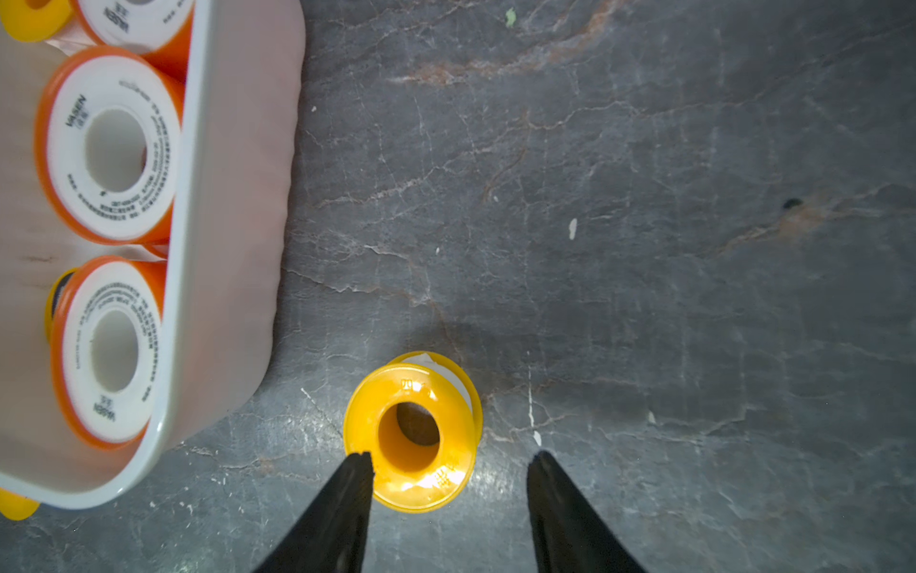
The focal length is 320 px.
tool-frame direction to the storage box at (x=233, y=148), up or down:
up
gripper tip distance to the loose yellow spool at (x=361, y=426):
5.6cm
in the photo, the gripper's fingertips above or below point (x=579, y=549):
above
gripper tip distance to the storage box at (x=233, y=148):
13.0cm
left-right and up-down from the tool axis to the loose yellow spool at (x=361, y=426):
3.8cm left; 2.4cm down
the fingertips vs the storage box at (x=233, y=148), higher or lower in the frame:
lower
